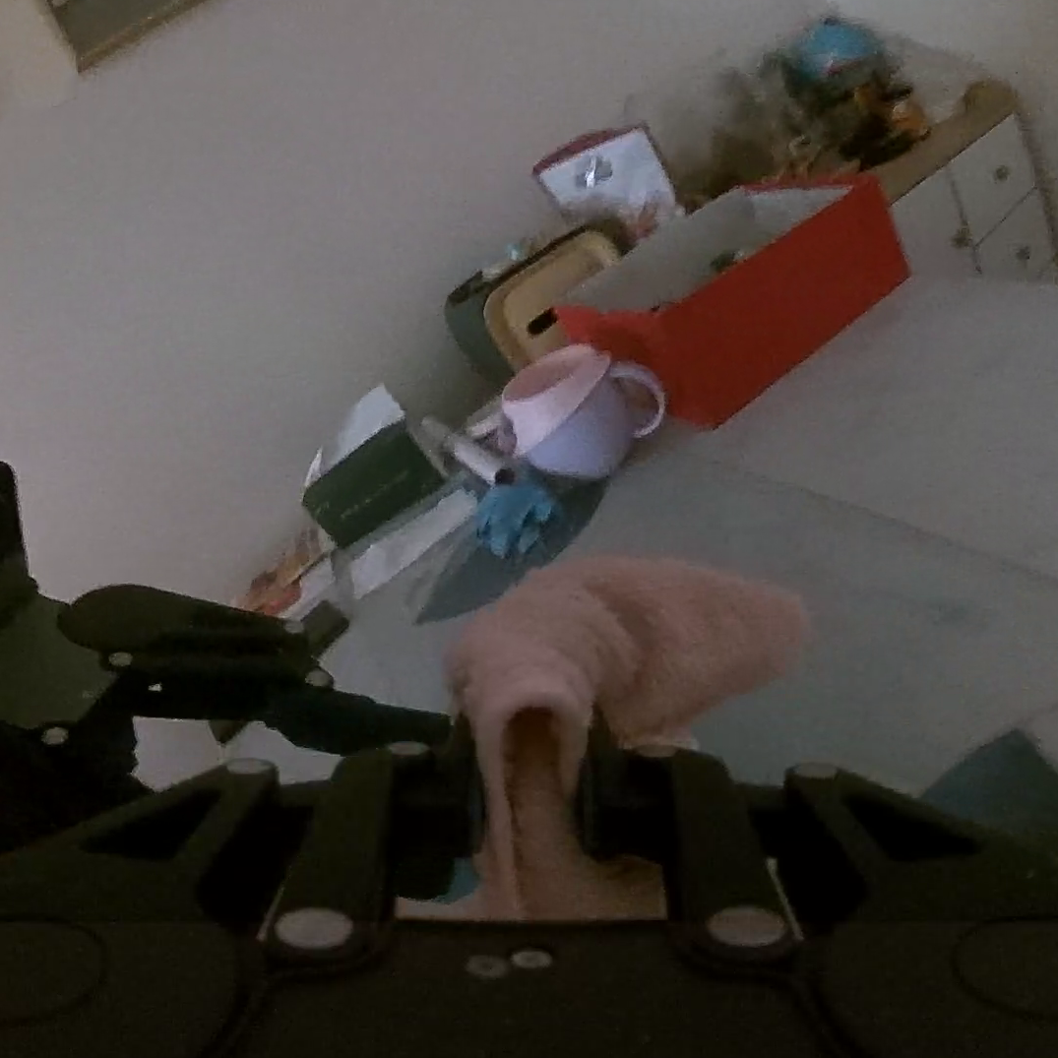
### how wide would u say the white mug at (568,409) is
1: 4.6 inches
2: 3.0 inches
1: 4.6 inches

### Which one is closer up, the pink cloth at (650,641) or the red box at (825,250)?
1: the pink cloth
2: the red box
1: the pink cloth

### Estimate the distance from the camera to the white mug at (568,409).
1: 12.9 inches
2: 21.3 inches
2: 21.3 inches

